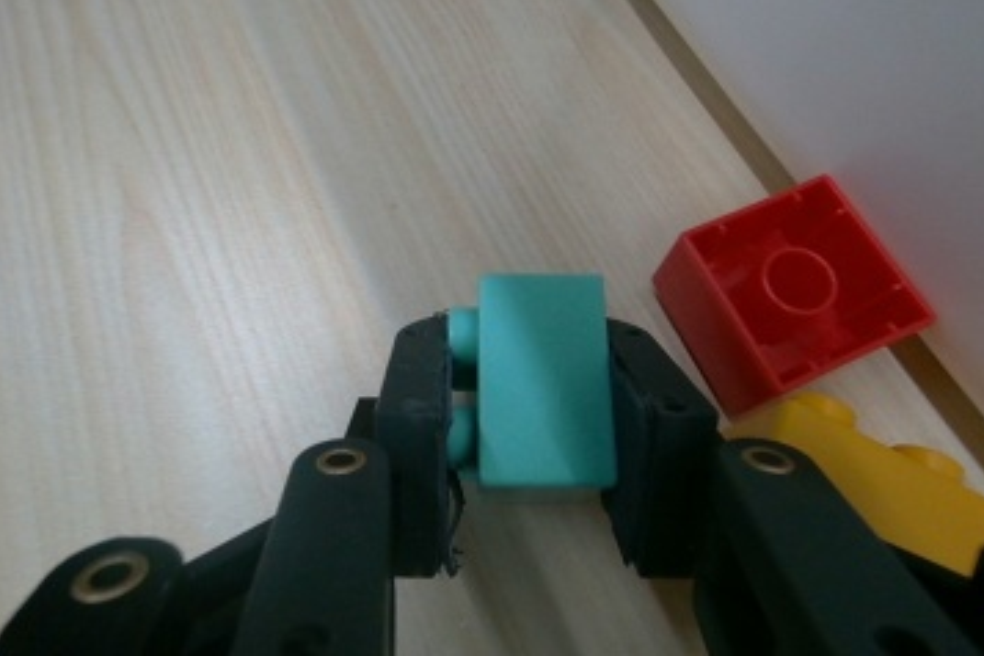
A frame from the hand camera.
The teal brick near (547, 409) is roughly 1.9 cm across.
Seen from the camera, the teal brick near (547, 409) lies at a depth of 8.3 cm.
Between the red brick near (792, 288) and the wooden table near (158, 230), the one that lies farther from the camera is the wooden table.
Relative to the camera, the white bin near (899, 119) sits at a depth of 9.3 cm.
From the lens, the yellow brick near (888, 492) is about 6.8 cm away.
